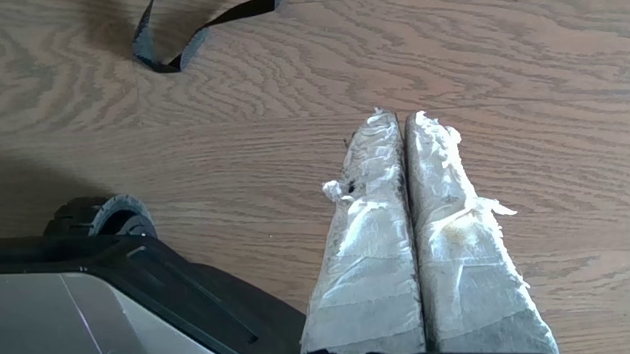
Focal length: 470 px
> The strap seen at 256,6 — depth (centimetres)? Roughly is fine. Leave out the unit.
53
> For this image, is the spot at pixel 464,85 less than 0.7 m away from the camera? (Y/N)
Y
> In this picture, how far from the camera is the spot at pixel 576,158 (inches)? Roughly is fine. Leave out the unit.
20
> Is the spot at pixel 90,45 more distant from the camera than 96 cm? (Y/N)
N
